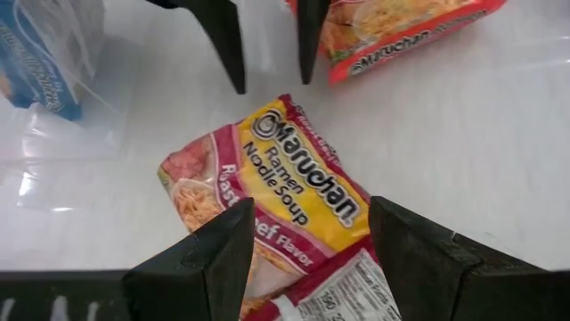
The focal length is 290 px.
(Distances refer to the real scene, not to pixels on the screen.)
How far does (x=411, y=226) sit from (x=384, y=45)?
0.155m

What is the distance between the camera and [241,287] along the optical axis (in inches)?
3.45

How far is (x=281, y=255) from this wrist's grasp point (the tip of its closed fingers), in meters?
0.063

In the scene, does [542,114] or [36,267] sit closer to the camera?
[542,114]

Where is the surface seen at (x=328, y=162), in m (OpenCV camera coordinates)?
(0.026, 0.000, 0.183)

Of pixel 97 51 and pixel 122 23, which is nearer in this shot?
pixel 97 51

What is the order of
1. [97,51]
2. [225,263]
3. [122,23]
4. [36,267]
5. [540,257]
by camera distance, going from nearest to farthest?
[225,263] → [540,257] → [36,267] → [97,51] → [122,23]

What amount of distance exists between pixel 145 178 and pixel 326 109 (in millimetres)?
159

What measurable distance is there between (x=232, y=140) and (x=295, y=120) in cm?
4.3

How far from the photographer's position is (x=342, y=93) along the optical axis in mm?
231

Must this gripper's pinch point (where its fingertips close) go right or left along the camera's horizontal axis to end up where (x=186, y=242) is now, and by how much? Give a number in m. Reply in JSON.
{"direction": "left", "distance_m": 0.034}

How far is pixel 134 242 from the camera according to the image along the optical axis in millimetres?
221

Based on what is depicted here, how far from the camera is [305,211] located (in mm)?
168

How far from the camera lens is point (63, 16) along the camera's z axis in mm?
202

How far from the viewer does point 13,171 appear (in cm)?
26.8

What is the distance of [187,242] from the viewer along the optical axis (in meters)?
0.069

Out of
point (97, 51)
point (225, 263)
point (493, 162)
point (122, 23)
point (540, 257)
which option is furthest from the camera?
point (122, 23)

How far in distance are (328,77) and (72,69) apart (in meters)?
0.206

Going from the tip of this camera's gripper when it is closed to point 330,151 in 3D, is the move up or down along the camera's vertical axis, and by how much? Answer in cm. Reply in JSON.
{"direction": "up", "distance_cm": 2.7}

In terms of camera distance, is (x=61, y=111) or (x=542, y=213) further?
(x=61, y=111)

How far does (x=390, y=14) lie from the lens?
202mm

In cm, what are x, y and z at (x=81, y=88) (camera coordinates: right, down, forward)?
(-18.0, -6.5, 25.0)

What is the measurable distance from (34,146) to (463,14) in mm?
380

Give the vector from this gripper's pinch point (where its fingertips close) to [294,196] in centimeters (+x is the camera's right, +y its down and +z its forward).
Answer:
(-0.6, 0.1, 6.2)

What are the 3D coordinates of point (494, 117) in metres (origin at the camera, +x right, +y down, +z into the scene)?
(0.147, -0.033, 0.203)

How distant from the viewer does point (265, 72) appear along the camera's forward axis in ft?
0.825

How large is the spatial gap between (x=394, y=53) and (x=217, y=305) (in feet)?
0.664
